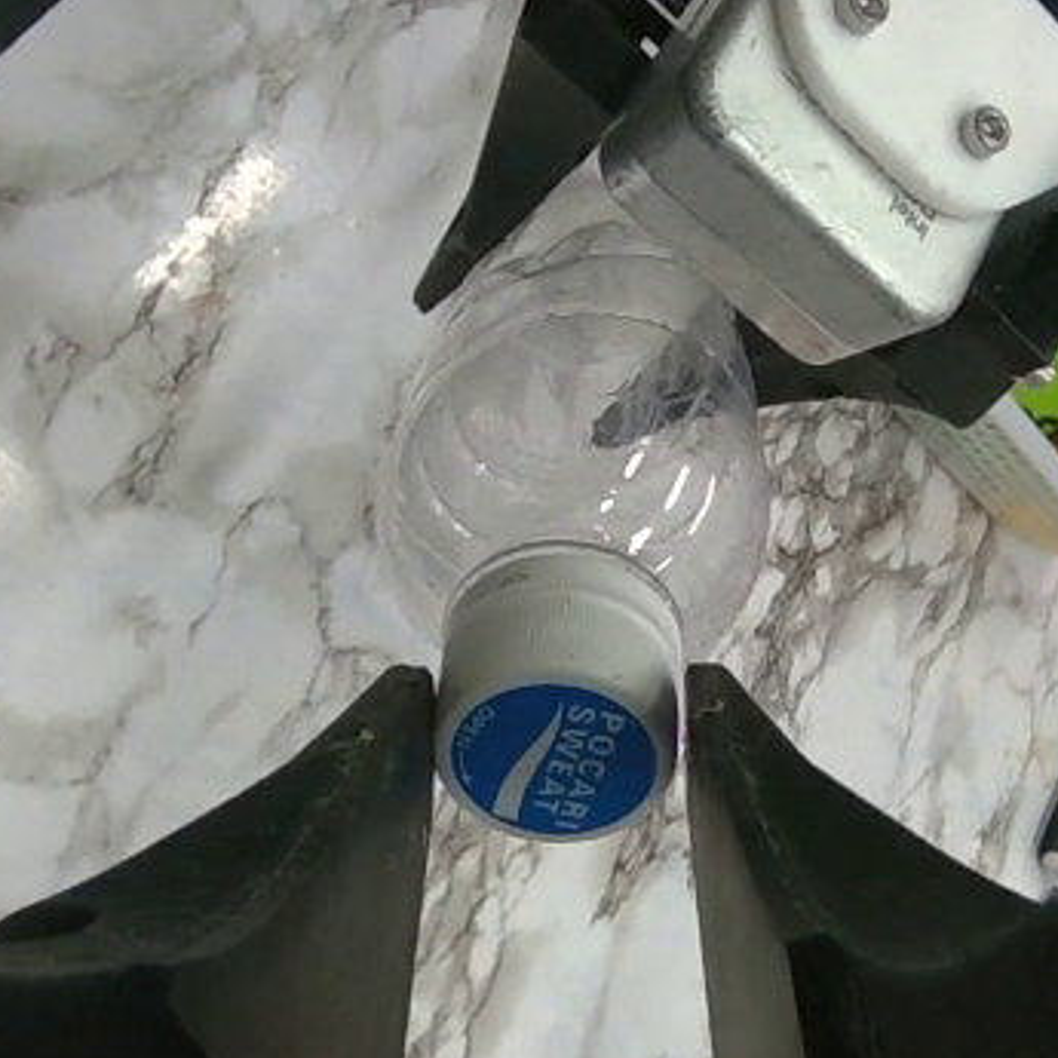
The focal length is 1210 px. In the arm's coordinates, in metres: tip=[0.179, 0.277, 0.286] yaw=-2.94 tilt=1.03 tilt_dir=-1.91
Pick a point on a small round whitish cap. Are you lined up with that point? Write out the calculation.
Small round whitish cap: pixel (559, 651)
Where the gripper would land if it went straight down: (557, 696)
Gap right in the image ≈ -0.010 m
Gap up in the image ≈ 0.008 m
Image right, in the arm's axes = (cos(yaw), sin(yaw)) = (cos(-2.94), sin(-2.94)) = (-0.980, -0.200)
Image up, in the arm's axes = (-sin(yaw), cos(yaw)) = (0.200, -0.980)
Move = gap right * image right + gap up * image up = -0.010 * (-0.980, -0.200) + 0.008 * (0.200, -0.980) = (0.011, -0.006) m
Goal = tip + move = (0.179, 0.277) + (0.011, -0.006) = (0.190, 0.271) m
Distance to move = sqrt(0.011^2 + (-0.006)^2) = 0.013 m
Lined up (within 0.02 m)? 0.013 < 0.02, so yes
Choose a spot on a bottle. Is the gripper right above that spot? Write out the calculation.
Bottle: pixel (575, 486)
Where the gripper would land if it went straight down: (557, 696)
Gap right in the image ≈ 0.012 m
Gap up in the image ≈ 0.026 m
Image right, in the arm's axes = (cos(yaw), sin(yaw)) = (cos(-2.94), sin(-2.94)) = (-0.980, -0.200)
Image up, in the arm's axes = (-sin(yaw), cos(yaw)) = (0.200, -0.980)
Move = gap right * image right + gap up * image up = 0.012 * (-0.980, -0.200) + 0.026 * (0.200, -0.980) = (-0.007, -0.028) m
Goal = tip + move = (0.179, 0.277) + (-0.007, -0.028) = (0.172, 0.249) m
Distance to move = sqrt((-0.007)^2 + (-0.028)^2) = 0.029 m
Lined up (within 0.02 m)? 0.029 >= 0.02, so no
